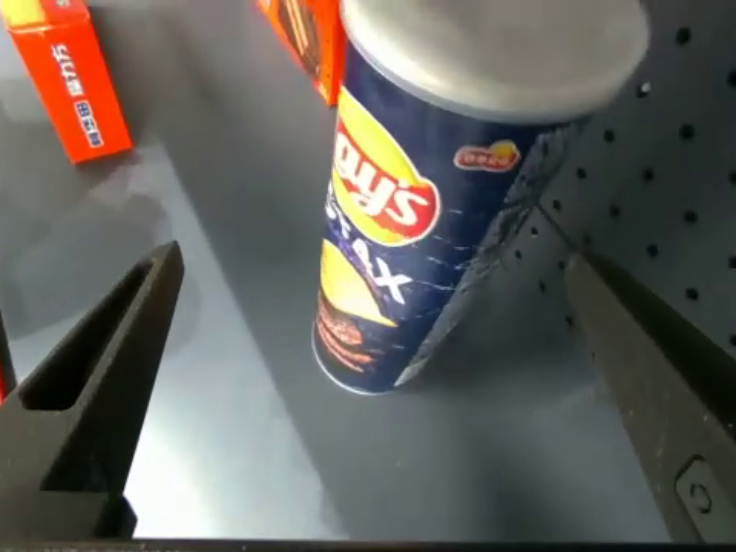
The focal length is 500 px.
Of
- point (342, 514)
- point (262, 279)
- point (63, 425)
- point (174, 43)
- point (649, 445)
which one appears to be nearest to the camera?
point (63, 425)

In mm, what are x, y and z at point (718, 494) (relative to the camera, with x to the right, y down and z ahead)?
(51, 32, 76)

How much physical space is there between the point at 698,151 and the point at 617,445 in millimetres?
169

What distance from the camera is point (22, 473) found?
6.3cm

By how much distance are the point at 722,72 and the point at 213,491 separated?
0.927 feet

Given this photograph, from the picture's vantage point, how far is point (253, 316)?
0.996 ft

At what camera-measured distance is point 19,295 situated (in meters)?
0.288

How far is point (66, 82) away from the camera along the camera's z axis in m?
0.284

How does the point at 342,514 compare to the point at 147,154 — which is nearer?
the point at 342,514

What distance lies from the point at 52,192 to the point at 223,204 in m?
0.112

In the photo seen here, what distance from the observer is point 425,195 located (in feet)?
0.449

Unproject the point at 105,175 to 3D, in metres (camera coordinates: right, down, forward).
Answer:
(-0.182, -0.070, 0.342)

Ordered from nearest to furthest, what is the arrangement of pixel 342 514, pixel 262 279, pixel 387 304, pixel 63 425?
pixel 63 425 < pixel 387 304 < pixel 342 514 < pixel 262 279

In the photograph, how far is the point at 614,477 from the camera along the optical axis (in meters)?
0.283

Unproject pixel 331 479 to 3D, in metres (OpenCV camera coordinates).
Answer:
(-0.019, 0.105, 0.261)

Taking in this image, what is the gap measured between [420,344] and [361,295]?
0.129 ft

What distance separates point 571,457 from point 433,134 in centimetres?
23.4

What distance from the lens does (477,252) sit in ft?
0.518

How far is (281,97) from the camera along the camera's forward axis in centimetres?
41.0

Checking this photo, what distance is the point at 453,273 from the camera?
16.6cm

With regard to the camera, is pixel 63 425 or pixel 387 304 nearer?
pixel 63 425

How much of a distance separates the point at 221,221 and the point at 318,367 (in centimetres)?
12.2

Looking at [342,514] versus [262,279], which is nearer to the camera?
[342,514]
